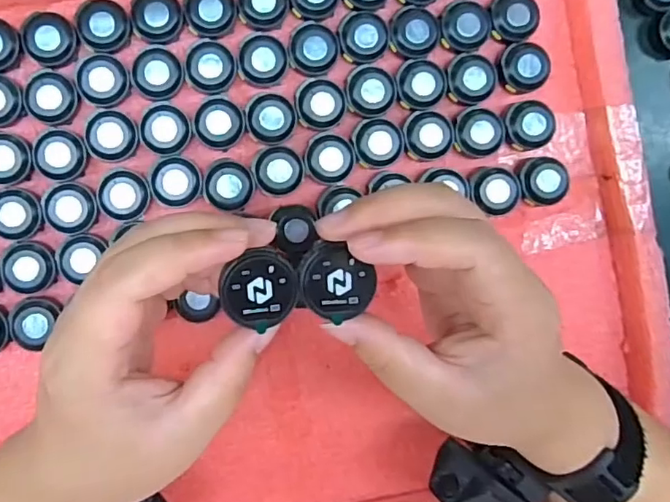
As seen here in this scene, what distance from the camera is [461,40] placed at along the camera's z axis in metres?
0.331

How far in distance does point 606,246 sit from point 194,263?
0.286m

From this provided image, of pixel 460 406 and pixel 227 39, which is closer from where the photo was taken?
pixel 460 406

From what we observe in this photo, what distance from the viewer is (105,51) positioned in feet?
0.950

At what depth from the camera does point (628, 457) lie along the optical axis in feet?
0.936

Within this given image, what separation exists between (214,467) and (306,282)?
0.594ft

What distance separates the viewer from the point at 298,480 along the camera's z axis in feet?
1.140

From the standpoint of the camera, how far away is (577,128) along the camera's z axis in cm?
36.4

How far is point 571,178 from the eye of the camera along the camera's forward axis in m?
0.365

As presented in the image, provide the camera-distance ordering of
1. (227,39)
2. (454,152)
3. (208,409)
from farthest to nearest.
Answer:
1. (454,152)
2. (227,39)
3. (208,409)

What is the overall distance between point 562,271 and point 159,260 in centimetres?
27.2

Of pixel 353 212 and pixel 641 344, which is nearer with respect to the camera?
pixel 353 212

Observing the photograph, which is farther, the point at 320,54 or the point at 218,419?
the point at 320,54

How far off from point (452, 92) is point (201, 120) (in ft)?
0.491

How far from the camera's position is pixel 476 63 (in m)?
0.331

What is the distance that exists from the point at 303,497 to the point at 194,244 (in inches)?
9.09

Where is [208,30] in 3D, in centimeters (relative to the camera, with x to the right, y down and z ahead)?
(-7.3, -12.6, 30.0)

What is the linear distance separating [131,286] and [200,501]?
0.217m

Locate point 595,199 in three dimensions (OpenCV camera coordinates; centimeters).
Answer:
(15.7, -3.4, 36.7)

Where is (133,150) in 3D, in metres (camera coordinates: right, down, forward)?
(-0.117, -0.058, 0.304)

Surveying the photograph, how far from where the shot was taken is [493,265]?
0.195 meters

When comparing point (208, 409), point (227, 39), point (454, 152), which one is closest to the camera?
point (208, 409)

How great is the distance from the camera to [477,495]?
29.0 cm
